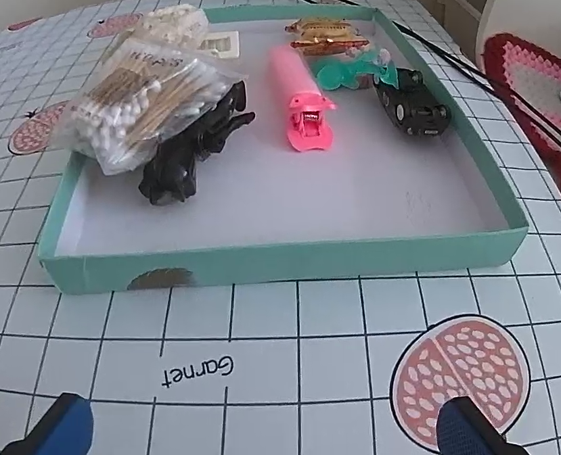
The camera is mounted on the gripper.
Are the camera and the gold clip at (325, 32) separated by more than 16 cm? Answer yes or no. yes
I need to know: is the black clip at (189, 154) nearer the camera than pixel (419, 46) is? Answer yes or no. yes
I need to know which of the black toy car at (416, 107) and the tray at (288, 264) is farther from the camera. the black toy car
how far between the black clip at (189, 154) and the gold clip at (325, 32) 15.5 cm
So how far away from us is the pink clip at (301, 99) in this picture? 24.1 cm
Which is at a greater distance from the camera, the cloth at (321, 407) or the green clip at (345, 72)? the green clip
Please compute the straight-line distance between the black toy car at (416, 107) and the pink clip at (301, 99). 7.5 cm
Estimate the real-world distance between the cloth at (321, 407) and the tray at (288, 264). 6.3 cm
